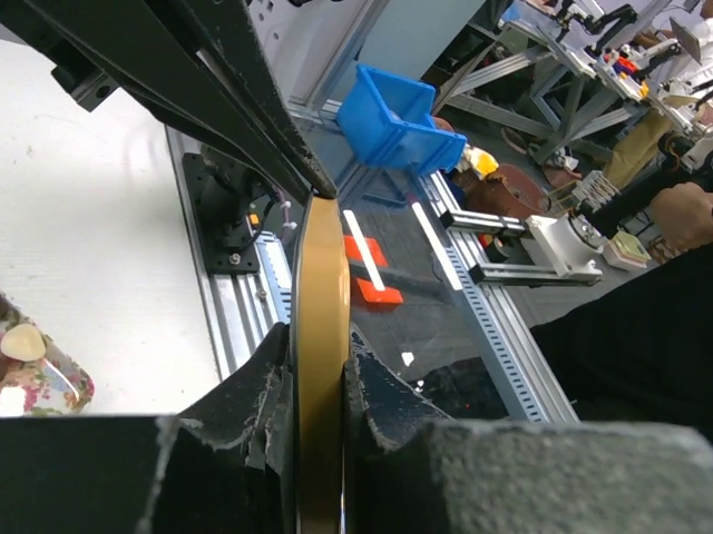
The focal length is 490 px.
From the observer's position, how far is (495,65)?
3384mm

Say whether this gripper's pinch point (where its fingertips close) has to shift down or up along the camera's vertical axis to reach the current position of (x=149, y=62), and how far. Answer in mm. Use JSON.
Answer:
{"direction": "up", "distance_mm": 75}

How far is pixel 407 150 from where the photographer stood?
3.014ft

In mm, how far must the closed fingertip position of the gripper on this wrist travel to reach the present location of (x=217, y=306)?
426

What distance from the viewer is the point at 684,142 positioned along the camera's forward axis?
837 millimetres

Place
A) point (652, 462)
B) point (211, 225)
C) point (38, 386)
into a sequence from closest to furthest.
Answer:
point (652, 462), point (38, 386), point (211, 225)

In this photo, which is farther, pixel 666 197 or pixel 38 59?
pixel 666 197

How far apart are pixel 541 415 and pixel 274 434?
772 mm

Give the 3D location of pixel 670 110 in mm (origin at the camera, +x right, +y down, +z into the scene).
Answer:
(2269, -1136, 3640)

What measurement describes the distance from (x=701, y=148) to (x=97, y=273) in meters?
0.911

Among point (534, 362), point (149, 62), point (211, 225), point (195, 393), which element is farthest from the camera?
point (534, 362)

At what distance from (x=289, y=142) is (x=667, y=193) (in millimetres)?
902

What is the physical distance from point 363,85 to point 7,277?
0.657 m

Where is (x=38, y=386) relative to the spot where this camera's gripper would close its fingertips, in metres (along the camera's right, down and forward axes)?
(-0.262, 0.083, 0.245)

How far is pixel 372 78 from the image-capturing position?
0.926m

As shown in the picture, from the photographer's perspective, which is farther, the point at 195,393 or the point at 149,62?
the point at 195,393

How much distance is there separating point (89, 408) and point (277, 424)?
0.410m

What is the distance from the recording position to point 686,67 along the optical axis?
12.020 ft

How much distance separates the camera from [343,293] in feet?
0.350

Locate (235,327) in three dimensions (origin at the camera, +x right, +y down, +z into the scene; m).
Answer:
(-0.139, 0.069, 0.544)

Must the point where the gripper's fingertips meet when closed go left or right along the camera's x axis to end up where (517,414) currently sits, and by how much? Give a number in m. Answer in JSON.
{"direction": "right", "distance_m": 0.255}

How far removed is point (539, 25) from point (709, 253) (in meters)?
2.906

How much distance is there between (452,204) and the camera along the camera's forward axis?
100.0cm

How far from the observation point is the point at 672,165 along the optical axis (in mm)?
863

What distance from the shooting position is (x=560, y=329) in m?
1.060

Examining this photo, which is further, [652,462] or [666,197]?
[666,197]

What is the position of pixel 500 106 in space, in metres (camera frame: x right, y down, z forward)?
(1.121, -1.259, 3.861)
